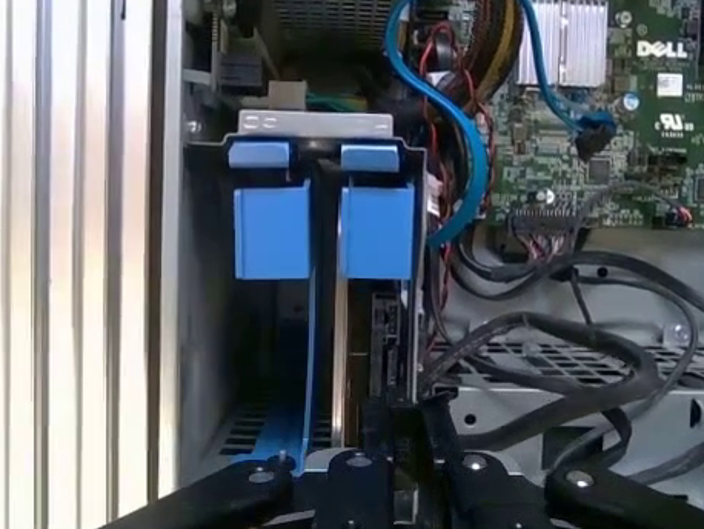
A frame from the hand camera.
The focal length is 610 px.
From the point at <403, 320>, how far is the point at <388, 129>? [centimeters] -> 5.6 cm
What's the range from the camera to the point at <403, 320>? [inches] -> 7.2 in
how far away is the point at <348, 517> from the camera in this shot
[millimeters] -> 92 mm
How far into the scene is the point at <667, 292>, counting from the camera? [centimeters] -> 32.2 cm
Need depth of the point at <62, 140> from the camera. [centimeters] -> 32.5 cm
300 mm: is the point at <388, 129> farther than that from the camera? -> no
